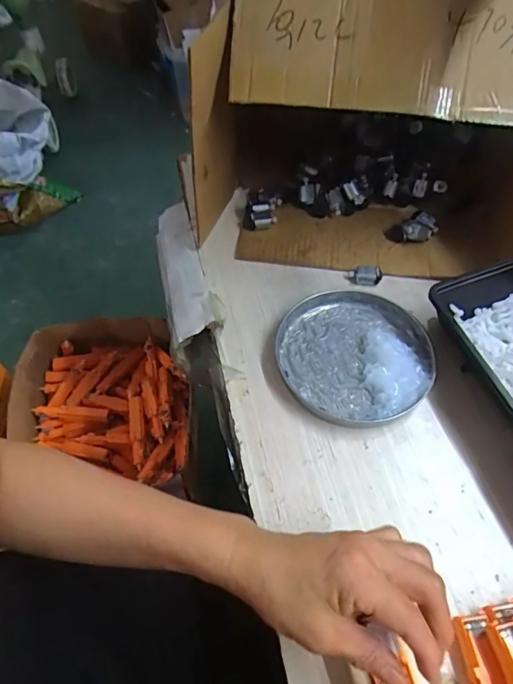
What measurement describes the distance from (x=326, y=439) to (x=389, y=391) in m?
0.07

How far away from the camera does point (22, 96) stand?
1.44 m

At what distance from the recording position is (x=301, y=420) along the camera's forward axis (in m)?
0.41

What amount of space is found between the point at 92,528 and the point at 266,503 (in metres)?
0.14

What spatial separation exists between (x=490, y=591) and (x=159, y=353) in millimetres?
638

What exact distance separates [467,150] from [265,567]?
566 mm

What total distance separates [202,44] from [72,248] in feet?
4.29

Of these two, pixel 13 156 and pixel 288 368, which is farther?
pixel 13 156

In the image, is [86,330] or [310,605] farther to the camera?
[86,330]

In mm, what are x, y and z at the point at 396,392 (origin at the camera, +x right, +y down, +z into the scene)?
(124, 45, 405)

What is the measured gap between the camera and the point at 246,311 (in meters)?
0.47

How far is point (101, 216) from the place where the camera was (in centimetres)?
154.2

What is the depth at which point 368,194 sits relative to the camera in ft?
1.82

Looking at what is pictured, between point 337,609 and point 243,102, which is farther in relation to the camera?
point 243,102

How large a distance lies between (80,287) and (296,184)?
1197mm

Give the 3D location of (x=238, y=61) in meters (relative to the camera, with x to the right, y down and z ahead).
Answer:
(-0.016, -0.243, 0.395)

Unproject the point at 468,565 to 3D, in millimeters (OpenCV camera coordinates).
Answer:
(159, 167, 341)

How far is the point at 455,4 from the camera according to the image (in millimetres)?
371

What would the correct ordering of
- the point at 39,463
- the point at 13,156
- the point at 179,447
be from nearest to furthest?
1. the point at 39,463
2. the point at 179,447
3. the point at 13,156

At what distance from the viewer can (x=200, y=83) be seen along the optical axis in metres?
0.38

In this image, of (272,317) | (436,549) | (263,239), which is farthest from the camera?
(263,239)

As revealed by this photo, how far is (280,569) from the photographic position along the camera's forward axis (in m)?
0.25

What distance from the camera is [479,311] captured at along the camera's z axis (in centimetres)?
44.8
